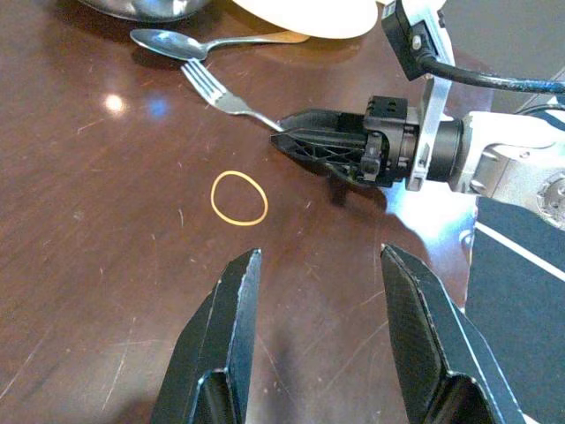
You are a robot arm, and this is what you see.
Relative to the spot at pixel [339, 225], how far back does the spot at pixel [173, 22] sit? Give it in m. I'd say 0.056 metres.
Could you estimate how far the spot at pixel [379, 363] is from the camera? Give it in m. Its depth is about 0.233 metres.
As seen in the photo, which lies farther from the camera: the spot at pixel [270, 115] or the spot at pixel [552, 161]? It's the spot at pixel [270, 115].
